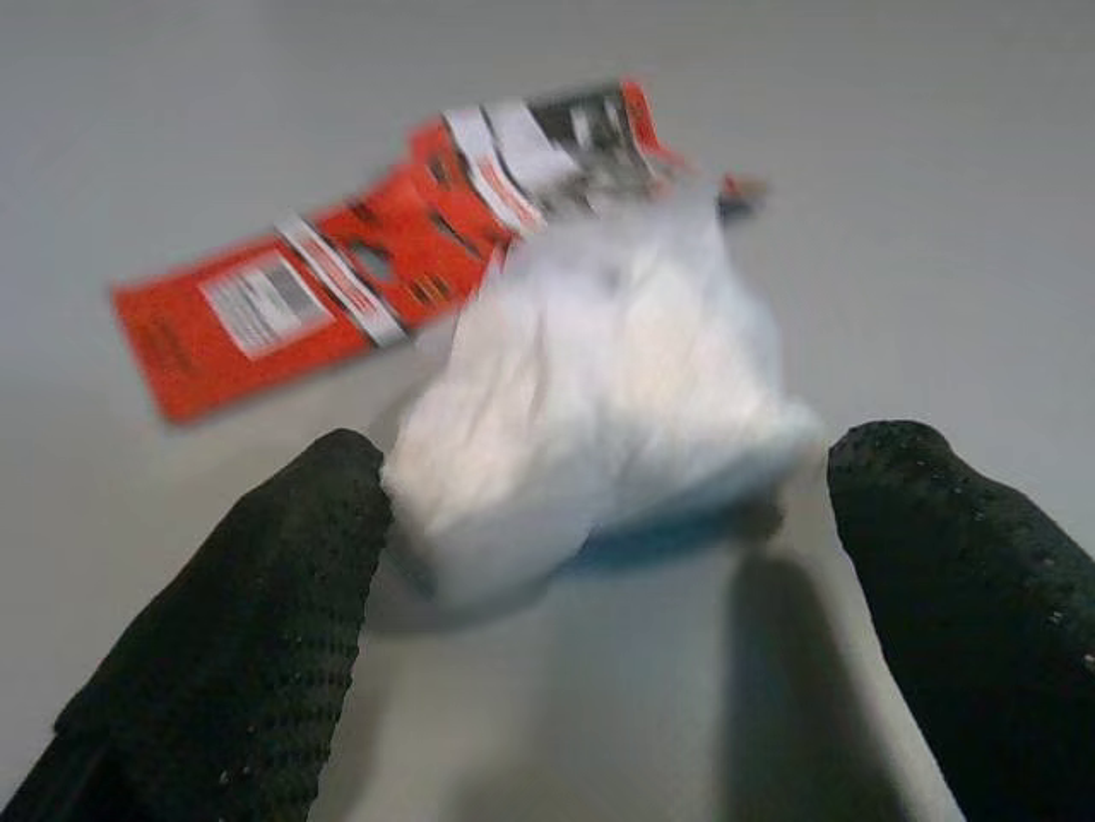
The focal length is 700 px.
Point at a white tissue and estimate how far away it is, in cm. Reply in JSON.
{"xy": [606, 394], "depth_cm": 9.1}
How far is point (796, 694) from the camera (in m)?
0.100
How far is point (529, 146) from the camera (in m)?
0.180
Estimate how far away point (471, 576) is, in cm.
9.4
